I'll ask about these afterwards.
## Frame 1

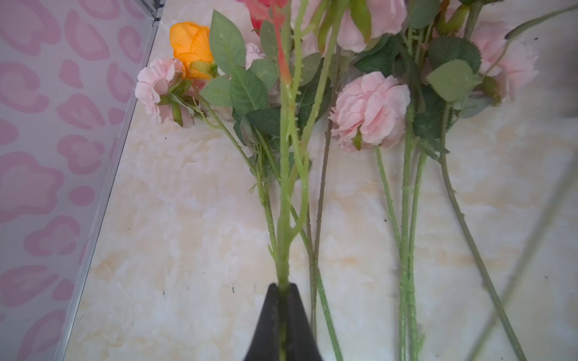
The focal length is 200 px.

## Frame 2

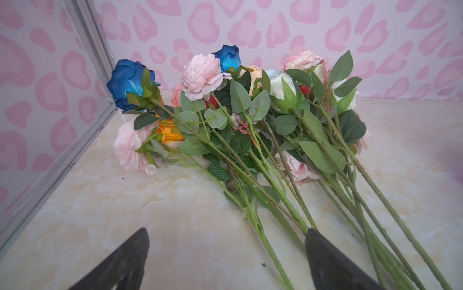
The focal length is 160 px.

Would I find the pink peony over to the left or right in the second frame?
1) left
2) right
2
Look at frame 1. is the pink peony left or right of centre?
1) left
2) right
1
